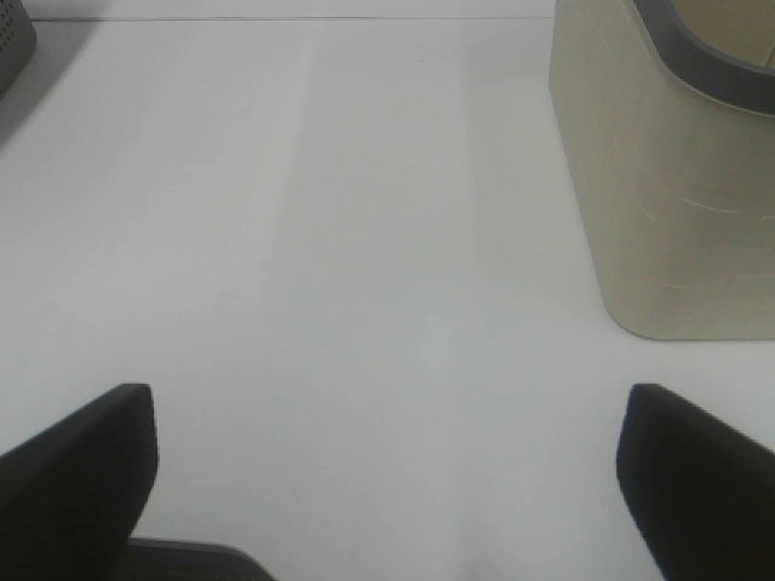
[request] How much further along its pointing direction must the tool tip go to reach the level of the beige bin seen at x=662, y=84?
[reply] approximately 0.193 m
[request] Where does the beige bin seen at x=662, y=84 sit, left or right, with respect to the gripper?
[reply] right
